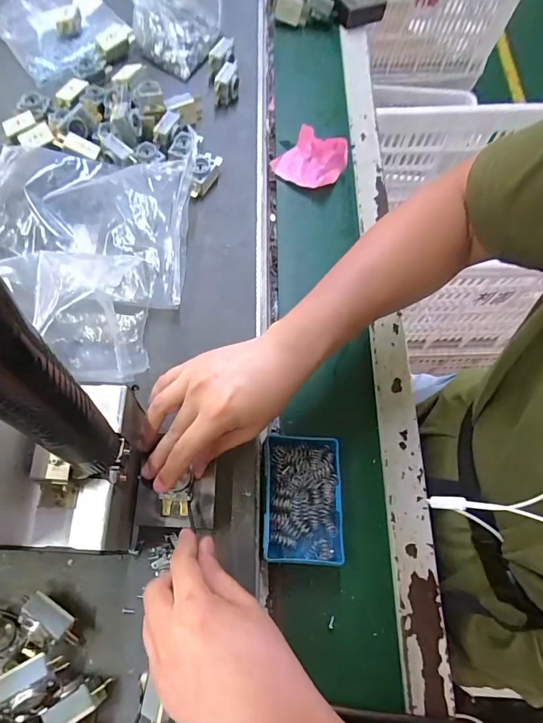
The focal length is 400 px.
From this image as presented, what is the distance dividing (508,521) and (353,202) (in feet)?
1.333

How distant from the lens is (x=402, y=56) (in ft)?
4.652

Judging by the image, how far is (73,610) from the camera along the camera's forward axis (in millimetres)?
290

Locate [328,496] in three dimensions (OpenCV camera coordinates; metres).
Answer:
(0.048, 0.128, 0.367)

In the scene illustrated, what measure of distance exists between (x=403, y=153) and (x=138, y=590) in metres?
0.963

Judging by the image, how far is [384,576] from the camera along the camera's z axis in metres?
0.366

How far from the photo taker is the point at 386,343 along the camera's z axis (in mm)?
475

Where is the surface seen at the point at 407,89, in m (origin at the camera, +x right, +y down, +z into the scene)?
(0.393, -0.816, 1.464)

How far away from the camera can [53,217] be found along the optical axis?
0.425 m

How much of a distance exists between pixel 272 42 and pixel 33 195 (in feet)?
1.563

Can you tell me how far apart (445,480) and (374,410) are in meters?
0.096

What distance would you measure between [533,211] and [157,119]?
0.409 m

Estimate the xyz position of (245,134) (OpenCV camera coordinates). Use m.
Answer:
(-0.041, -0.267, 0.537)

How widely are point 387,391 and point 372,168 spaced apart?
320 millimetres

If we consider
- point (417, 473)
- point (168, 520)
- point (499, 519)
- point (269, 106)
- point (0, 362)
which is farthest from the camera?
point (269, 106)

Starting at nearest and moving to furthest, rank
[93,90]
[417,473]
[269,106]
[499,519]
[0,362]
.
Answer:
[0,362], [499,519], [417,473], [93,90], [269,106]

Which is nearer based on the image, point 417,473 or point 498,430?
point 498,430

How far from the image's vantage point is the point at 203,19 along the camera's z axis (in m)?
0.600

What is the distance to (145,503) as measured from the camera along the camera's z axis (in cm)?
31.1

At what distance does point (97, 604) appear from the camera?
0.296m

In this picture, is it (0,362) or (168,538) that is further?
(168,538)

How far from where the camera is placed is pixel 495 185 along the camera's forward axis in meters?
0.355

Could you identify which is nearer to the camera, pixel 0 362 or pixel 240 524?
pixel 0 362
